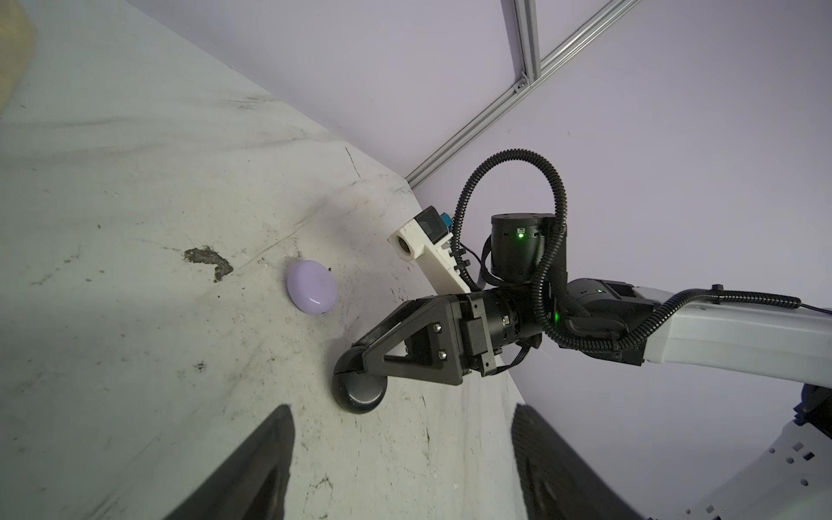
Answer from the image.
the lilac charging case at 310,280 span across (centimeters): 4.3
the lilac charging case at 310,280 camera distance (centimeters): 26.3
